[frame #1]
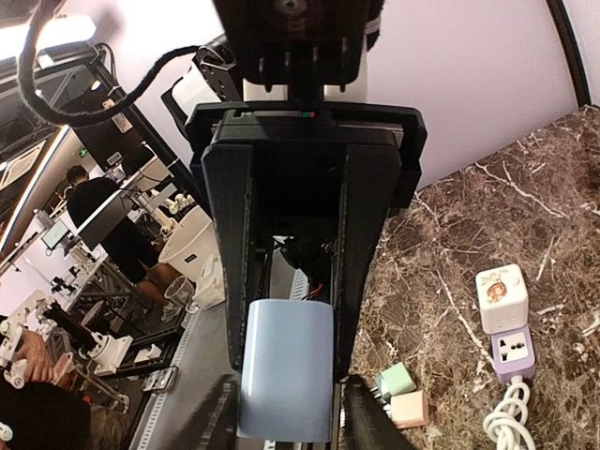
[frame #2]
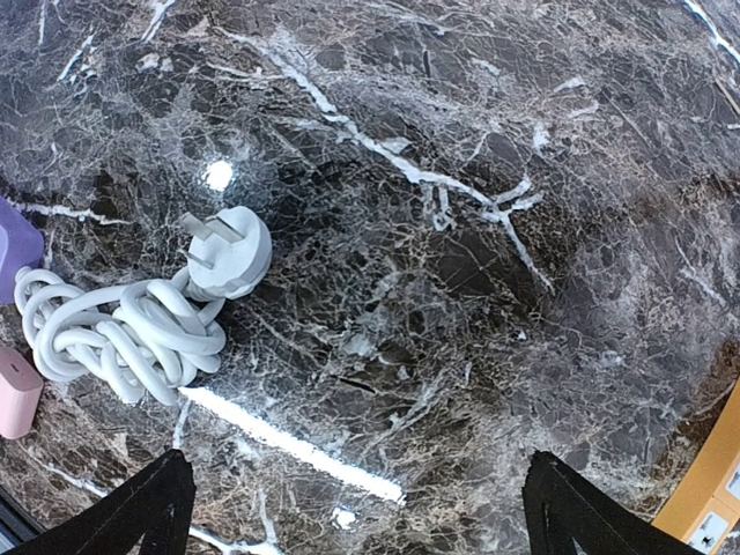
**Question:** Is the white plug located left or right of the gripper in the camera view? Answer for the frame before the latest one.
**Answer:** right

